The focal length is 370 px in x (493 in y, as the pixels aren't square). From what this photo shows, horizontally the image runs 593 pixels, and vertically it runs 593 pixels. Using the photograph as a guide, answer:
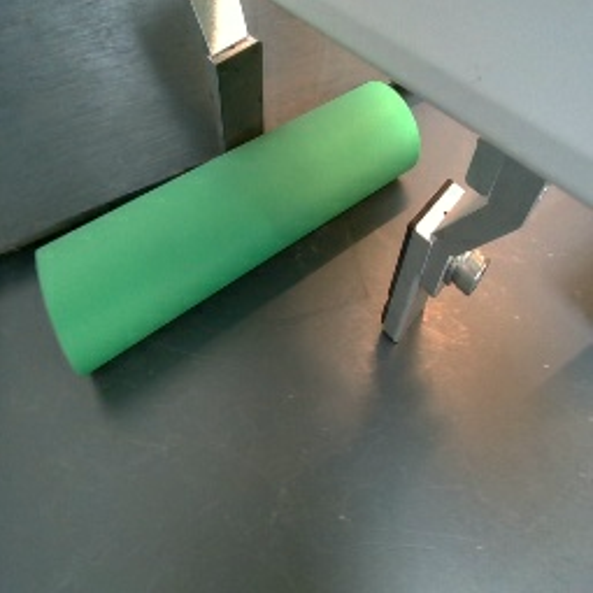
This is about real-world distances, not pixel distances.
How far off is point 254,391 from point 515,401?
8.4cm

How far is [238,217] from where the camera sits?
13.0 centimetres

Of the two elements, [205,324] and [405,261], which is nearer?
[405,261]

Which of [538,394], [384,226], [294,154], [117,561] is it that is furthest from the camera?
[384,226]

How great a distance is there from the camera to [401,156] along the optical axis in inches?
6.25

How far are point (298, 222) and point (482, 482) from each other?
0.088 m

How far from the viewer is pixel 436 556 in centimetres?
9.6

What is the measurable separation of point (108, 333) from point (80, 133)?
8.3 centimetres

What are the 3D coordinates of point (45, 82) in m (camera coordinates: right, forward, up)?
(-0.109, 0.155, 0.070)

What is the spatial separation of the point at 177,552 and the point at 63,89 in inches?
5.96

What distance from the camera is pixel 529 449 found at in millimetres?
109

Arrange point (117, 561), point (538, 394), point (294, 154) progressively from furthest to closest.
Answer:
point (294, 154) > point (538, 394) > point (117, 561)

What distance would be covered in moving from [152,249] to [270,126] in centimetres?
9.0

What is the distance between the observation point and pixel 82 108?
6.25 inches

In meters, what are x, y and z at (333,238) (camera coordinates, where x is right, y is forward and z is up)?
(0.016, 0.159, 0.019)

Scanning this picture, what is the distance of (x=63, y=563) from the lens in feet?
0.318

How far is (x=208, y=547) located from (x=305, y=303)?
71mm

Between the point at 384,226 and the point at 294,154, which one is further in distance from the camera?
the point at 384,226

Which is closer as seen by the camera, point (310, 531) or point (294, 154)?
point (310, 531)

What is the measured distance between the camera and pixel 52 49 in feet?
0.510

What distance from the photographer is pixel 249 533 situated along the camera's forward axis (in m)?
0.100

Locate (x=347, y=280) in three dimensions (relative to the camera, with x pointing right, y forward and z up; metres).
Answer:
(0.020, 0.147, 0.005)

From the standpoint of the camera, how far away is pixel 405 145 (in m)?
0.158
